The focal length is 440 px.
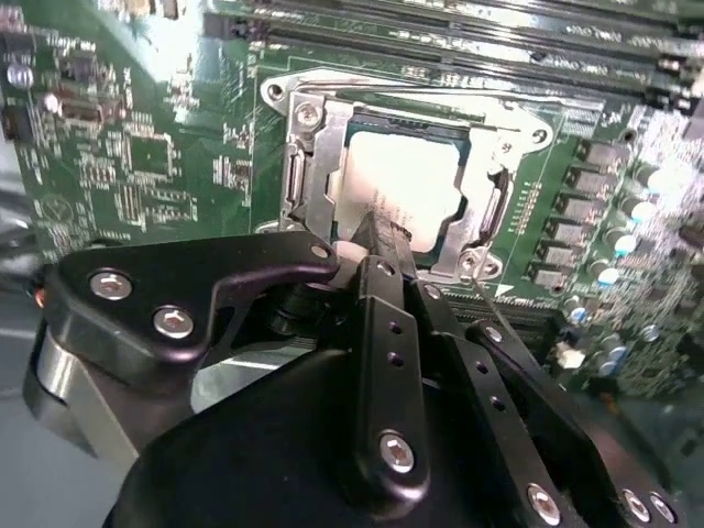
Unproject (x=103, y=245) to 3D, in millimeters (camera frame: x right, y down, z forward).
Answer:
(-104, -6, 182)

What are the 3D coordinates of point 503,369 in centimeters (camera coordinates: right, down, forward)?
(3.9, 2.8, 11.2)

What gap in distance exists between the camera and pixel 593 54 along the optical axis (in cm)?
14.1

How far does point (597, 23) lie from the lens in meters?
0.137

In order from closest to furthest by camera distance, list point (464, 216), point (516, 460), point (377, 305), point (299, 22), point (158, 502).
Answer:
point (158, 502)
point (516, 460)
point (377, 305)
point (299, 22)
point (464, 216)

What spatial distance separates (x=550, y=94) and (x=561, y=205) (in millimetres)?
42

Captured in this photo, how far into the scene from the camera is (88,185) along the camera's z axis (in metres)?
0.171

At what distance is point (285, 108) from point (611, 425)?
20.3cm

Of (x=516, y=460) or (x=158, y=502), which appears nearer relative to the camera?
(x=158, y=502)

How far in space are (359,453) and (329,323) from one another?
0.055 metres

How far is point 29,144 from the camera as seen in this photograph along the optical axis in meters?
0.163

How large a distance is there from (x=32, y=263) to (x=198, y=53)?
0.137 metres

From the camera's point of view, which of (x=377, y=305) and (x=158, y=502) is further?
(x=377, y=305)

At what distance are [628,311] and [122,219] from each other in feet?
0.734

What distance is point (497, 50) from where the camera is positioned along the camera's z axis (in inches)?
5.58

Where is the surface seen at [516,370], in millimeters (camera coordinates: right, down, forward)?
(42, 28, 111)

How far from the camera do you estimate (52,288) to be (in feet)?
0.227

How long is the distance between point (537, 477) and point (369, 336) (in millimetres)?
38

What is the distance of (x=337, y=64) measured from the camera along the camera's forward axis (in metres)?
0.145

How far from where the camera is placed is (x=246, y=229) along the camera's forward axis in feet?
0.586

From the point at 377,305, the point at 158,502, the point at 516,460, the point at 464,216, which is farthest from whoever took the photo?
the point at 464,216

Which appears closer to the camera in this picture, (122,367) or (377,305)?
(122,367)

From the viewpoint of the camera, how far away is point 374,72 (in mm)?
146
